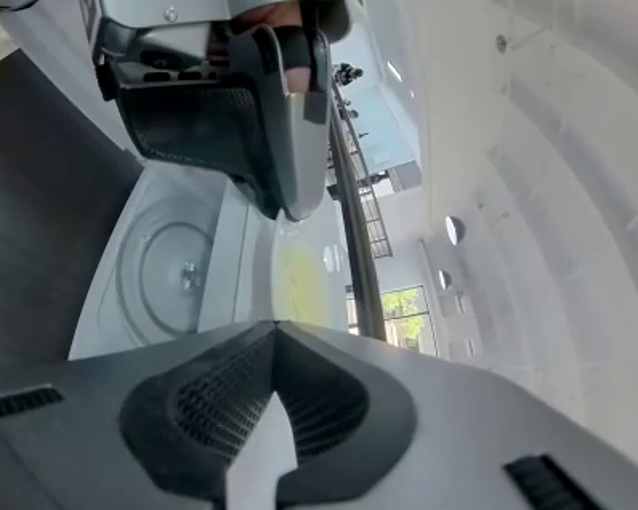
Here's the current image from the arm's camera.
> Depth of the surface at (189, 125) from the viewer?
Approximately 10.4 cm.
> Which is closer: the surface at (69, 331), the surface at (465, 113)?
The surface at (69, 331).
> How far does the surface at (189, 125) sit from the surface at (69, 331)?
Approximately 29.9 cm.
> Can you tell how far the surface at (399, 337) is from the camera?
Approximately 592.5 cm.
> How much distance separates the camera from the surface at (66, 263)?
Approximately 20.8 cm.
